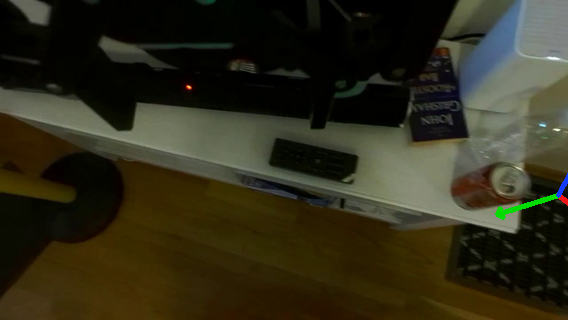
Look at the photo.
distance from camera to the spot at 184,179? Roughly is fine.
Roughly 130 cm.
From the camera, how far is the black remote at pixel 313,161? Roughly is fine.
Roughly 61 cm.
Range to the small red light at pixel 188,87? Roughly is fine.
Roughly 59 cm.
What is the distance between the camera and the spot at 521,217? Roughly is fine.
Roughly 122 cm.
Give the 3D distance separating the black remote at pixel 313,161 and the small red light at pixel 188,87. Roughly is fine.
Roughly 27 cm.
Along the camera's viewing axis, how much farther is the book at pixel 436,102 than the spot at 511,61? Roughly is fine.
Roughly 13 cm.
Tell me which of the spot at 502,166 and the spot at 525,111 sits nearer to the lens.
The spot at 502,166.
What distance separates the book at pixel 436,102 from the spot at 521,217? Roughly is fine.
Roughly 91 cm.
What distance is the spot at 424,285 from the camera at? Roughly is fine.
Roughly 115 cm.
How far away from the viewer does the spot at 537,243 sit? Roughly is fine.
Roughly 119 cm.
